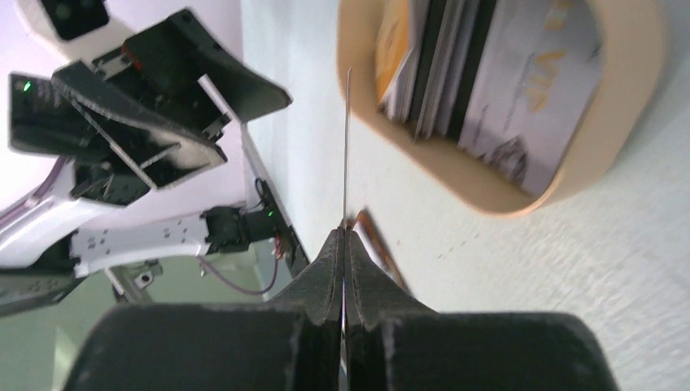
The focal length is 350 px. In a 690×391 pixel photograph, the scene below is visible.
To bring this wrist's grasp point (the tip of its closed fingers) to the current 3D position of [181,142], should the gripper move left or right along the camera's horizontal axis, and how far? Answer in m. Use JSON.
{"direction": "left", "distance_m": 0.110}

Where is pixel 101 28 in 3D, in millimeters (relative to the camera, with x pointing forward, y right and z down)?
(262, -186, -126)

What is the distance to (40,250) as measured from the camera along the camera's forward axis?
44.1cm

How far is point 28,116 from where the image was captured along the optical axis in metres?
0.28

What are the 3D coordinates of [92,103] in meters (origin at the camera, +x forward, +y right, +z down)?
(0.226, -0.167, -0.060)

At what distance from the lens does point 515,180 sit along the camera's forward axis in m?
0.18

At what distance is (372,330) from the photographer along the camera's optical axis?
0.04 meters

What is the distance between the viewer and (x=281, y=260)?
2.581 feet

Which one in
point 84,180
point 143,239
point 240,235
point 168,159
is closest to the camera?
point 168,159

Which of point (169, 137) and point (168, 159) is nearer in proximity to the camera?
point (169, 137)

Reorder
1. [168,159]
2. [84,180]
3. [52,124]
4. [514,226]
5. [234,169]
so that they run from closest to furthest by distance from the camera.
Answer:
[514,226], [168,159], [52,124], [84,180], [234,169]

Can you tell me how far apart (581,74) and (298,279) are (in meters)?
0.14

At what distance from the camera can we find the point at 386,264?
0.34m

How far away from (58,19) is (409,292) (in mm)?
340

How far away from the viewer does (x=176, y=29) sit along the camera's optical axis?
0.28 metres

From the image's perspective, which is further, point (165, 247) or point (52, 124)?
point (165, 247)

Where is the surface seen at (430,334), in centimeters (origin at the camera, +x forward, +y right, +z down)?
(3.2, 0.7, 1.3)

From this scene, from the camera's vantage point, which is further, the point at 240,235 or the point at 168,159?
the point at 240,235

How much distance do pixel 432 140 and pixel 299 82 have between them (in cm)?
30.0

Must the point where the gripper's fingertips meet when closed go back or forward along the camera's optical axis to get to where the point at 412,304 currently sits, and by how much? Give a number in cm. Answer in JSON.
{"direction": "back", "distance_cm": 7.6}

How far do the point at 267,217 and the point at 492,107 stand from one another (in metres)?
0.57

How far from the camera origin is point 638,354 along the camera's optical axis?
0.509 feet

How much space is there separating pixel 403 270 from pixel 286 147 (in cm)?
32.8

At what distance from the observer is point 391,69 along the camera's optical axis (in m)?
0.22

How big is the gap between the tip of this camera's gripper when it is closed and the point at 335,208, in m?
0.29

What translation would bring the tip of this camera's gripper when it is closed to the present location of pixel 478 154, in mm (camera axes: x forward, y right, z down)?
(46, 74, -40)

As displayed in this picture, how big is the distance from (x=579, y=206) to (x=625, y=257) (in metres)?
0.03
